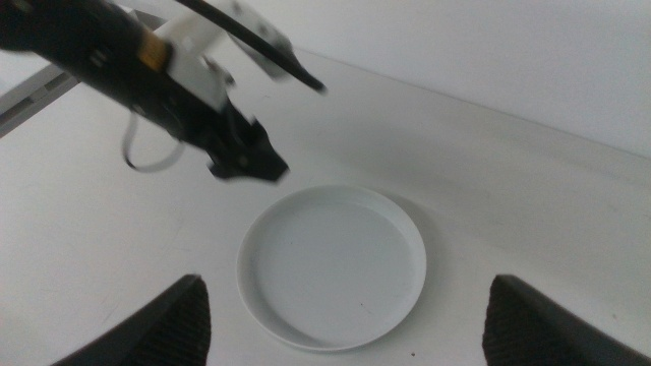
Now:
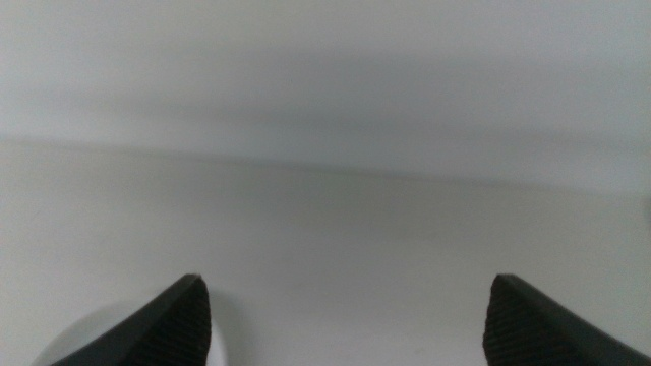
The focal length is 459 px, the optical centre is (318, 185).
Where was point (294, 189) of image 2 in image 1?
[502, 124]
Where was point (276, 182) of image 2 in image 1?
[483, 113]
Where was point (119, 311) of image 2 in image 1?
[321, 189]
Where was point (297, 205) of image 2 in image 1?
[503, 140]
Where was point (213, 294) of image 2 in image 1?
[406, 198]
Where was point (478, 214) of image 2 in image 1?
out of view
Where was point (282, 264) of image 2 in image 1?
[479, 191]
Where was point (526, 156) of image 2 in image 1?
out of view
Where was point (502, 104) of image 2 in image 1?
out of view
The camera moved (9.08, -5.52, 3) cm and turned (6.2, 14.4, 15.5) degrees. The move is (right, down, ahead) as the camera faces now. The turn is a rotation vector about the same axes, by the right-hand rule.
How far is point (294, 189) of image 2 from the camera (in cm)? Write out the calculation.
Match in image 1: (502, 124)
Lens distortion: small
Without the rotation = (502, 124) rotated by (-6.2, -14.4, -15.5) degrees = (363, 147)
Parallax in x = 363 − 294 = 69 px
Pixels from centre = 363 − 318 = 45 px
Depth = (focal length × move right − pixels from centre × move ahead) / parallax = (459 × 9.08 − 45 × 3) / 69 = (4167.72 − 135) / 69 = 4032.72 / 69 = 58.4 cm
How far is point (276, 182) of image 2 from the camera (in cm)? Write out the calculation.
Match in image 1: (483, 113)
Lens distortion: small
Without the rotation = (483, 113) rotated by (-6.2, -14.4, -15.5) degrees = (344, 141)
Parallax in x = 344 − 276 = 68 px
Pixels from centre = 344 − 318 = 26 px
Depth = (focal length × move right − pixels from centre × move ahead) / parallax = (459 × 9.08 − 26 × 3) / 68 = (4167.72 − 78) / 68 = 4089.72 / 68 = 60.1 cm
